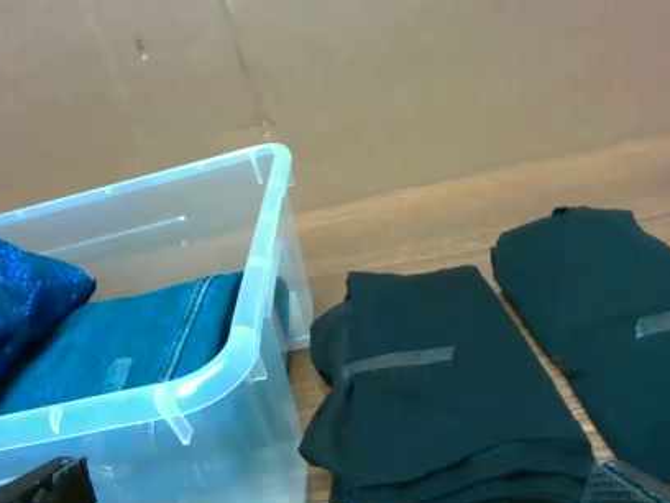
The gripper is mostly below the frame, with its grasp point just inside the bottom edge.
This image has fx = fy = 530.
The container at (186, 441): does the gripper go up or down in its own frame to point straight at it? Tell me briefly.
It's down.
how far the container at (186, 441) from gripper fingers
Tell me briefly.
roughly 125 millimetres
